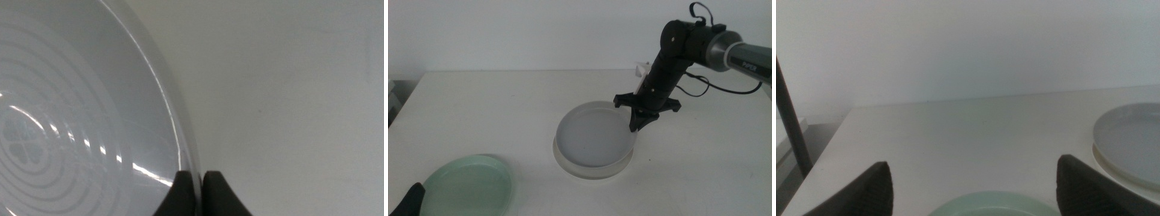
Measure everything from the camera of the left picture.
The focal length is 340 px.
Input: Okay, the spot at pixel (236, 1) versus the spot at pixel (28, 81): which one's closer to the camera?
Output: spot at pixel (236, 1)
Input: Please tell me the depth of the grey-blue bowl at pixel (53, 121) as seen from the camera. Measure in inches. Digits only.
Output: 7.3
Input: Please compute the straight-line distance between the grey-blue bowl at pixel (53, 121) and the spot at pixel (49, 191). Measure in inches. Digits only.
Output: 1.8
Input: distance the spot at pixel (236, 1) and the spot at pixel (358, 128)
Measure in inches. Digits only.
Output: 3.0
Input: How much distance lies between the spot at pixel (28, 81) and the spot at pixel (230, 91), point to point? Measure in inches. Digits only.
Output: 4.3
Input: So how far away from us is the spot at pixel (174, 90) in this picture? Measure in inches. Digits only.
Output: 6.6
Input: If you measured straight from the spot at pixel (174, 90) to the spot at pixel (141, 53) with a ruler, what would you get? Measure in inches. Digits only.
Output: 1.0
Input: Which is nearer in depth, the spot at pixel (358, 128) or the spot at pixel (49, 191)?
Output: spot at pixel (358, 128)
